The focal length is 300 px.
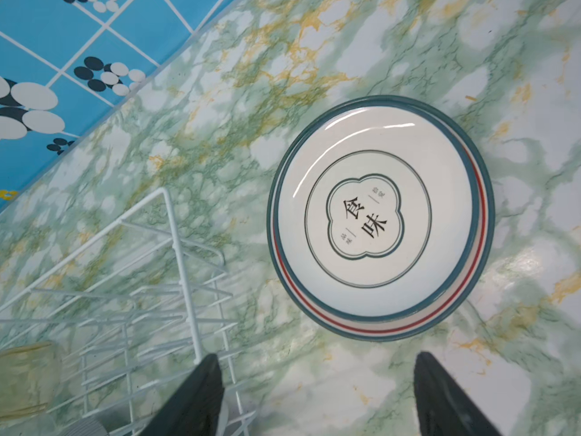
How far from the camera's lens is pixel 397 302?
0.24 metres

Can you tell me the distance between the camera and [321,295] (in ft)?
0.88

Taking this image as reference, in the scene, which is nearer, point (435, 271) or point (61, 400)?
point (435, 271)

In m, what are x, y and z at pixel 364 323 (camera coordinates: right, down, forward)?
(0.061, 0.079, 0.241)

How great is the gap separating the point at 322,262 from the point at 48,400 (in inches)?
16.44

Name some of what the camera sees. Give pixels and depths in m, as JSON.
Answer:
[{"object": "stacked plates", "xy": [379, 216], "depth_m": 0.259}]

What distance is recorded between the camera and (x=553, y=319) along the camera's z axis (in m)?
0.20

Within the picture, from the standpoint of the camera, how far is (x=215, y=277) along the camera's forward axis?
35.2 centimetres

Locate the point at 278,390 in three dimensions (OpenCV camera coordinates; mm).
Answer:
(-9, 155, 300)

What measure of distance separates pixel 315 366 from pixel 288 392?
0.04 m

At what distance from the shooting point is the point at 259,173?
13.72 inches

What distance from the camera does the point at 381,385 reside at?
0.828 ft

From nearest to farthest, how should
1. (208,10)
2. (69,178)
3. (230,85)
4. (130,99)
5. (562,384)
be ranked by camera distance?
(562,384) < (230,85) < (208,10) < (130,99) < (69,178)

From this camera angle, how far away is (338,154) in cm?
28.0

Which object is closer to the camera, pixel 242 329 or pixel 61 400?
pixel 242 329

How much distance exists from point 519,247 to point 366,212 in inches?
4.65

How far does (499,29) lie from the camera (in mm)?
238

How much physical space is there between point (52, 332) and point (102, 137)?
0.981 ft
